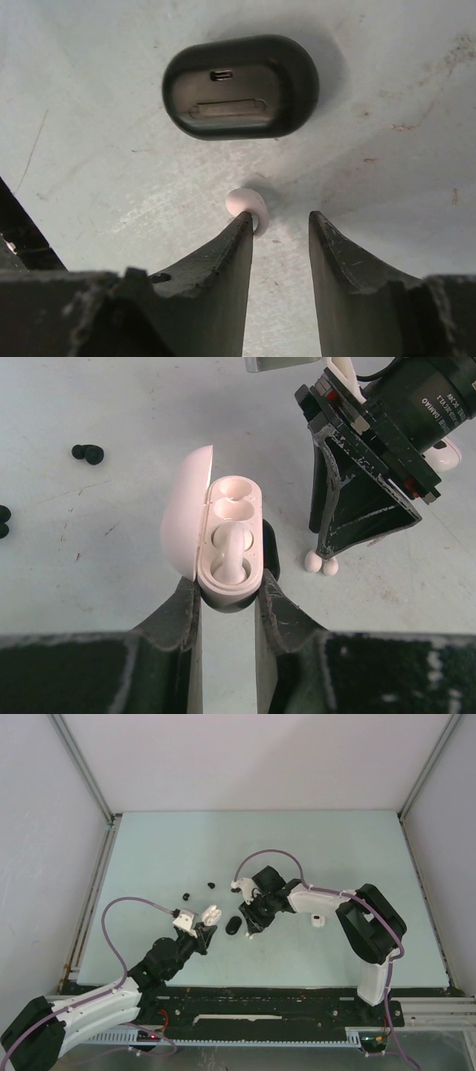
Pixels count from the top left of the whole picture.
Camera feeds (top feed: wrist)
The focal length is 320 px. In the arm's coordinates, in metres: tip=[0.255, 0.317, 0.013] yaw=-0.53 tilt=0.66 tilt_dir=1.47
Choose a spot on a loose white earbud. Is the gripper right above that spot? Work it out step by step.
Loose white earbud: pixel (245, 204)
Going straight down, the gripper lands at: (284, 210)
Gap right in the picture ≈ -0.018 m
Gap up in the picture ≈ 0.003 m
Picture right, in the arm's axes = (cos(yaw), sin(yaw)) = (cos(-0.53), sin(-0.53)) = (0.863, -0.506)
Picture up, in the arm's axes = (-sin(yaw), cos(yaw)) = (0.506, 0.863)
Move = gap right × picture right + gap up × picture up = -0.018 × (0.863, -0.506) + 0.003 × (0.506, 0.863) = (-0.014, 0.012) m
Target = tip + move = (0.255, 0.317) + (-0.014, 0.012) = (0.241, 0.329) m
Length of the move = √((-0.014)² + 0.012²) = 0.018 m
Lined up (within 0.02 m)? 0.018 < 0.02, so yes
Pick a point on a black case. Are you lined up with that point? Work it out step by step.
Black case: pixel (240, 87)
Going straight down, the gripper lands at: (284, 210)
Gap right in the picture ≈ -0.009 m
Gap up in the picture ≈ 0.059 m
Picture right, in the arm's axes = (cos(yaw), sin(yaw)) = (cos(-0.53), sin(-0.53)) = (0.863, -0.506)
Picture up, in the arm's axes = (-sin(yaw), cos(yaw)) = (0.506, 0.863)
Move = gap right × picture right + gap up × picture up = -0.009 × (0.863, -0.506) + 0.059 × (0.506, 0.863) = (0.022, 0.055) m
Target = tip + move = (0.255, 0.317) + (0.022, 0.055) = (0.277, 0.372) m
Length of the move = √(0.022² + 0.055²) = 0.059 m
Lined up (within 0.02 m)? 0.059 ≥ 0.02, so no
